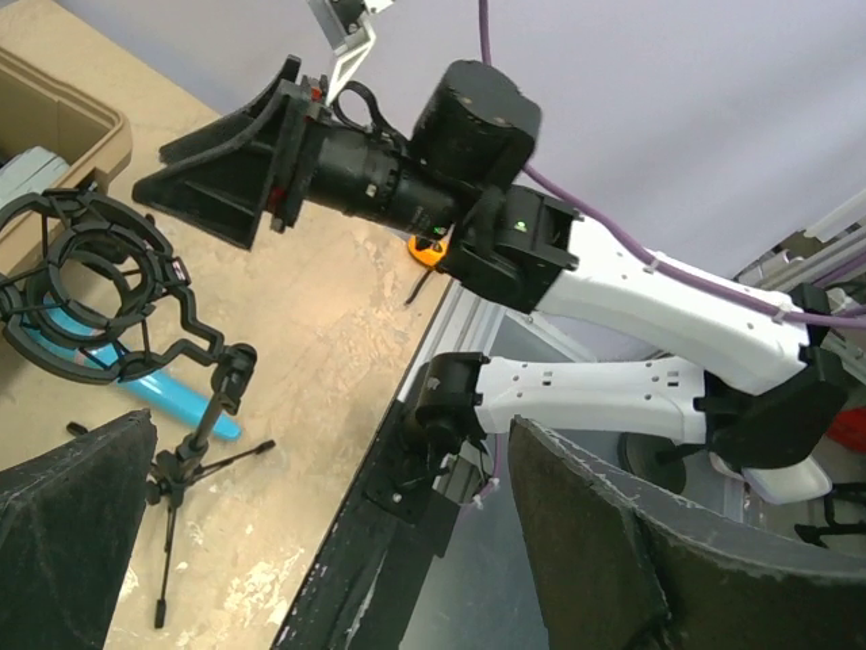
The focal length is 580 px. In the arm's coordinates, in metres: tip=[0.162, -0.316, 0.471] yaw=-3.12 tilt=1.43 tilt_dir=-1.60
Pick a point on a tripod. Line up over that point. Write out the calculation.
Tripod: at (165, 486)
Going straight down, the gripper lands at: (162, 621)
Gap right in the picture ~ -0.021 m
Gap up in the picture ~ 0.100 m
Picture right, in the arm's axes = (cos(yaw), sin(yaw)) = (cos(-3.12), sin(-3.12)) = (-1.000, -0.022)
Picture up, in the arm's axes = (-sin(yaw), cos(yaw)) = (0.022, -1.000)
Move = gap right * picture right + gap up * picture up = -0.021 * (-1.000, -0.022) + 0.100 * (0.022, -1.000) = (0.023, -0.100) m
Goal = tip + move = (0.162, -0.316) + (0.023, -0.100) = (0.185, -0.416) m
Length of the move = sqrt(0.023**2 + (-0.100)**2) = 0.103 m
Lined up already (within 0.02 m)? 0.103 >= 0.02, so no
